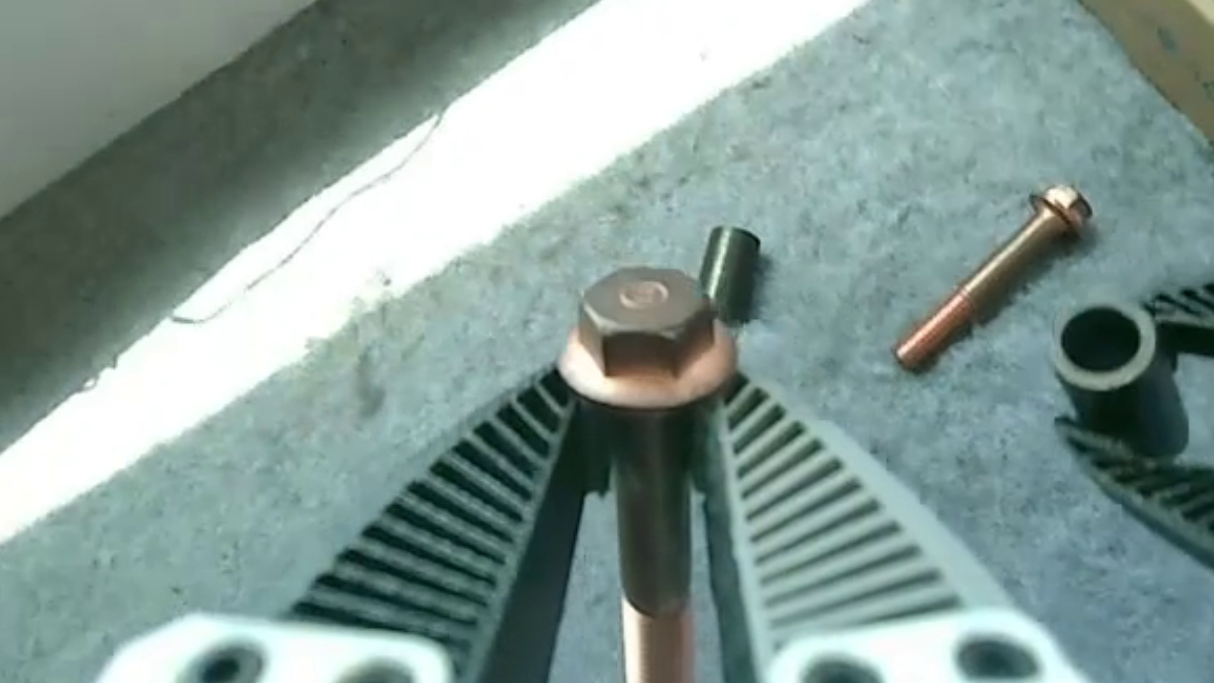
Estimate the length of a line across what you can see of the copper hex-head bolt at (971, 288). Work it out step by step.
Physical size ≈ 7.5 cm
Endpoints: (895, 356), (1079, 193)
Size in the image = √((1079 - 895)² + (356 - 193)²) = 246 px
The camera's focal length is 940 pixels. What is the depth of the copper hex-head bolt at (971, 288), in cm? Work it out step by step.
Distance = focal length × physical size / size in the image = 940 × 7.5 / 246 = 28.7 cm
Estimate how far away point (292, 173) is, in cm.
43.2
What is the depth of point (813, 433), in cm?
10.2
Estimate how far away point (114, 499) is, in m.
0.381
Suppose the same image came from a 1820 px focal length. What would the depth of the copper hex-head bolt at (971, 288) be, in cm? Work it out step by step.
Distance = focal length × physical size / size in the image = 1820 × 7.5 / 246 = 55.5 cm
